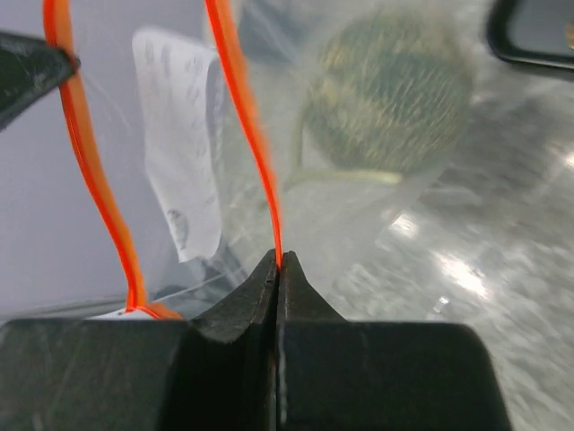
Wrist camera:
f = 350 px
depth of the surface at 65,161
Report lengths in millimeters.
594 mm
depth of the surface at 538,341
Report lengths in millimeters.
294 mm
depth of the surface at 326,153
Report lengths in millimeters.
471 mm
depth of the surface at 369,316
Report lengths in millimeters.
417 mm
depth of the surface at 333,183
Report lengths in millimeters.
462 mm
